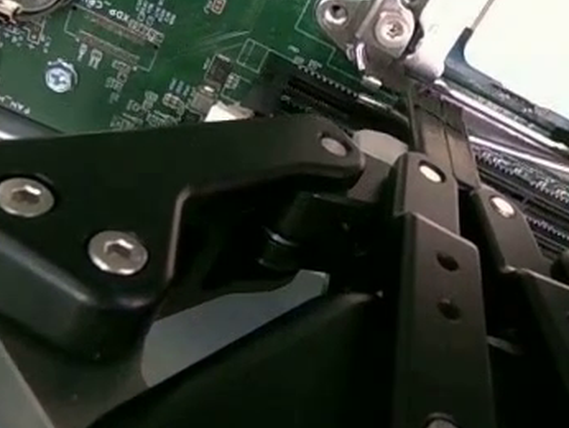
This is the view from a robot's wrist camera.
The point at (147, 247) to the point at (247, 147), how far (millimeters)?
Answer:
approx. 30 mm
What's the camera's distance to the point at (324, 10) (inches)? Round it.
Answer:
approx. 6 in
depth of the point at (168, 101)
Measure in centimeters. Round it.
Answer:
approx. 17 cm
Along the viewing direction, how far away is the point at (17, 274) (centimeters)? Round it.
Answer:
approx. 7 cm
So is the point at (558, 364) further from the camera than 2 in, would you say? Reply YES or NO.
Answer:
YES
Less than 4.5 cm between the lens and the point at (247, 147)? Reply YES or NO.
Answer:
NO
